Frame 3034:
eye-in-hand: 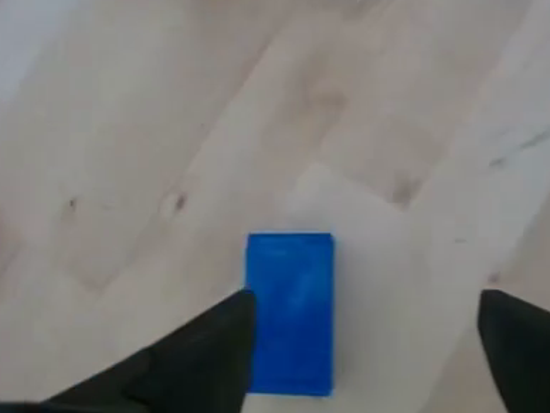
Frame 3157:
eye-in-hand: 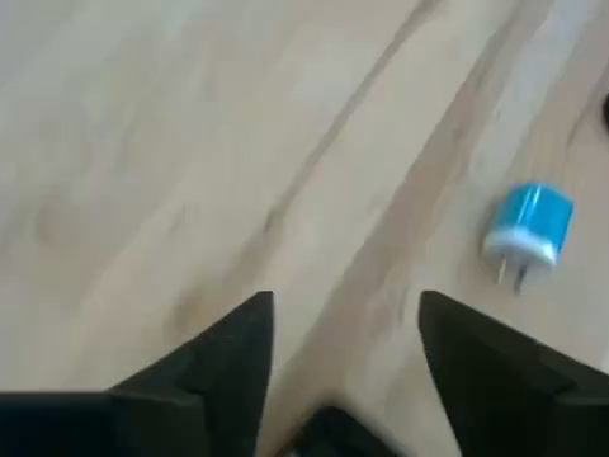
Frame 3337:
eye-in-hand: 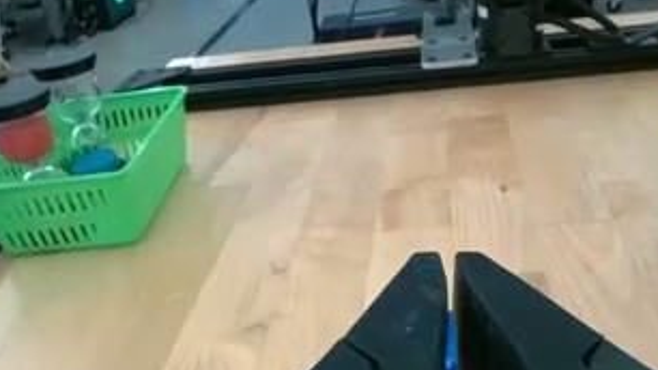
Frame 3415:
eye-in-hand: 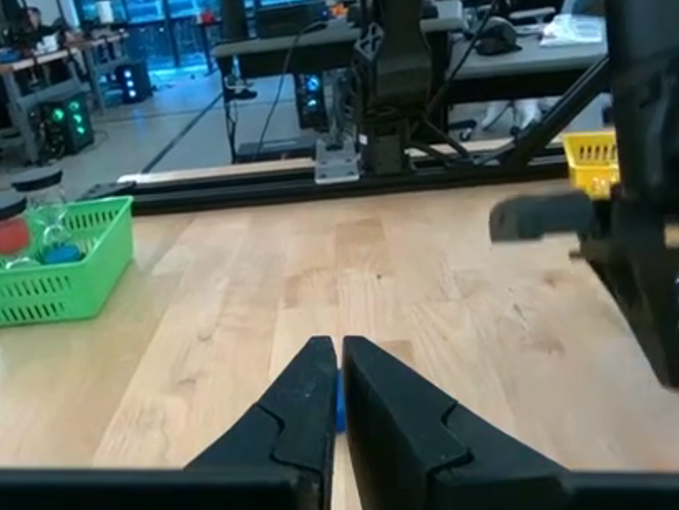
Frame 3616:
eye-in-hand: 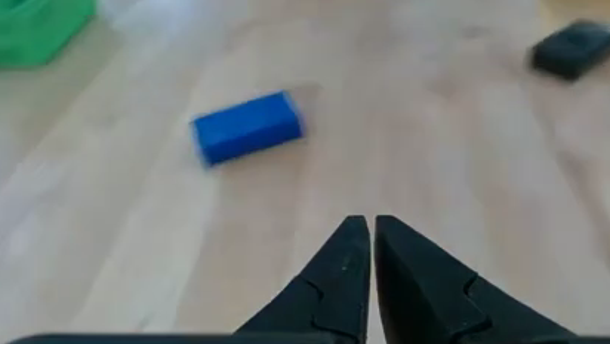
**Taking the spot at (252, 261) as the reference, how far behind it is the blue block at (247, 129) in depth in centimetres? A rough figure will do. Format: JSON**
{"value_cm": 5}

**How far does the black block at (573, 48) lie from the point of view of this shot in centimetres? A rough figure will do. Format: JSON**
{"value_cm": 30}

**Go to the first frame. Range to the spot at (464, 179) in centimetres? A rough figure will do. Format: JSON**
{"value_cm": 19}

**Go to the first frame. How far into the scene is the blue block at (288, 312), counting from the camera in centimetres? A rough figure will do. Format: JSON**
{"value_cm": 17}

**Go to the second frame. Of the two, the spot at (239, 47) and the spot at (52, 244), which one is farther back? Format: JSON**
{"value": "spot at (239, 47)"}

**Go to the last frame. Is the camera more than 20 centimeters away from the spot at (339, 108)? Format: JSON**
{"value": true}

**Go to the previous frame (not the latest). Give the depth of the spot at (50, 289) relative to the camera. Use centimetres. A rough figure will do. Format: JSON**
{"value_cm": 40}

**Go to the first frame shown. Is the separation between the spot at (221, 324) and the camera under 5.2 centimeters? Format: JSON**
{"value": false}

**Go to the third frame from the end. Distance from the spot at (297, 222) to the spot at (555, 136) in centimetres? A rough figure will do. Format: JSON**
{"value_cm": 20}

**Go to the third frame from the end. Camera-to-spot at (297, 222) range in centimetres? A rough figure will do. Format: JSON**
{"value_cm": 45}

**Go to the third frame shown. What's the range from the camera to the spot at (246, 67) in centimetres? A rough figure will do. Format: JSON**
{"value_cm": 71}

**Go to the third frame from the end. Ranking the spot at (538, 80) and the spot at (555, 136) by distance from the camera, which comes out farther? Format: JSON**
{"value": "spot at (538, 80)"}

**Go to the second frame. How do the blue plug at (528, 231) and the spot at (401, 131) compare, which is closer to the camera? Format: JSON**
{"value": "blue plug at (528, 231)"}

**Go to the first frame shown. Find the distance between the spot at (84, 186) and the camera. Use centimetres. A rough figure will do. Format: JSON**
{"value_cm": 22}

